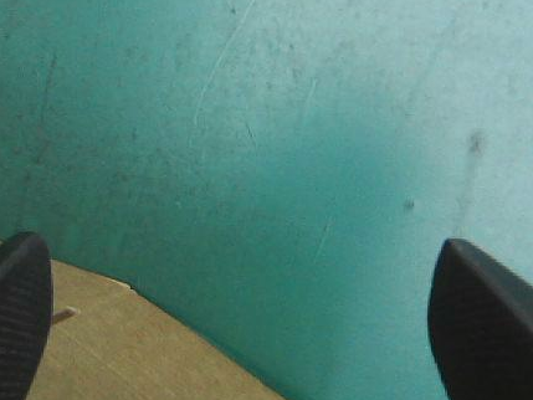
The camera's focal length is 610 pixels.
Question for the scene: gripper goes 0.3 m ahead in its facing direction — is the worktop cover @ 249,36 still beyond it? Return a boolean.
False
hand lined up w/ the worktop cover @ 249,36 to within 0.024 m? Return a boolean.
True
